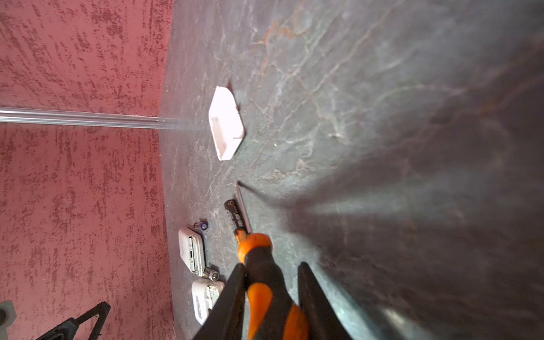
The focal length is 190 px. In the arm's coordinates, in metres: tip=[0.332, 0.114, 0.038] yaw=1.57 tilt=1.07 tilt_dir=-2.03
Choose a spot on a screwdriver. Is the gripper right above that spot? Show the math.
Screwdriver: pixel (254, 244)
Spot straight below the gripper: (304, 259)
Error right in the picture ≈ -0.011 m
Error up in the picture ≈ 0.011 m
Picture right, in the arm's axes = (cos(yaw), sin(yaw)) = (cos(1.57), sin(1.57)) = (0.001, 1.000)
Picture up, in the arm's axes = (-sin(yaw), cos(yaw)) = (-1.000, 0.001)
Move = error right * picture right + error up * picture up = -0.011 * (0.001, 1.000) + 0.011 * (-1.000, 0.001) = (-0.011, -0.011) m
Target = tip + move = (0.332, 0.114) + (-0.011, -0.011) = (0.321, 0.103) m
Length of the move = sqrt((-0.011)^2 + (-0.011)^2) = 0.016 m
Lined up (within 0.02 m)? 0.016 < 0.02, so yes
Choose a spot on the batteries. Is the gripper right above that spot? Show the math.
Batteries: pixel (235, 215)
Spot straight below the gripper: (304, 259)
Error right in the picture ≈ -0.080 m
Error up in the picture ≈ 0.004 m
Picture right, in the arm's axes = (cos(yaw), sin(yaw)) = (cos(1.57), sin(1.57)) = (0.001, 1.000)
Picture up, in the arm's axes = (-sin(yaw), cos(yaw)) = (-1.000, 0.001)
Move = error right * picture right + error up * picture up = -0.080 * (0.001, 1.000) + 0.004 * (-1.000, 0.001) = (-0.004, -0.080) m
Target = tip + move = (0.332, 0.114) + (-0.004, -0.080) = (0.328, 0.034) m
Length of the move = sqrt((-0.004)^2 + (-0.080)^2) = 0.080 m
Lined up (within 0.02 m)? 0.080 >= 0.02, so no
